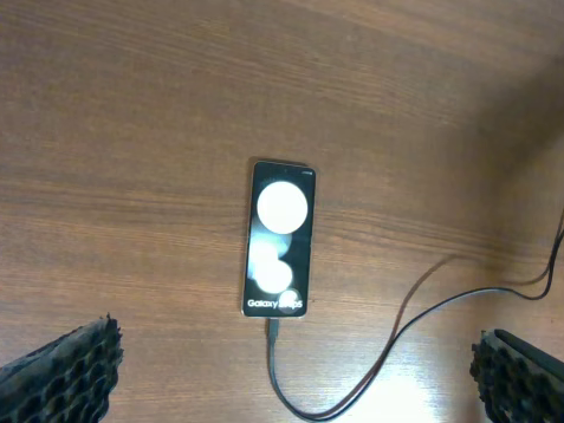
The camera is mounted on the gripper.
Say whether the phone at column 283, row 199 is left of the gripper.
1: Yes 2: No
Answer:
1
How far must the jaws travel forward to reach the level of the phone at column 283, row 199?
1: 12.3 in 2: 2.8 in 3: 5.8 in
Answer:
1
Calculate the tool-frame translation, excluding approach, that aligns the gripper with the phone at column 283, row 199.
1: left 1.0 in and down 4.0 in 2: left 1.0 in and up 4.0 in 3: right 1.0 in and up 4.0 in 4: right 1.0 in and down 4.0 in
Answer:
1
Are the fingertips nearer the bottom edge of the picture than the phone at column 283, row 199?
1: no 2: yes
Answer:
2
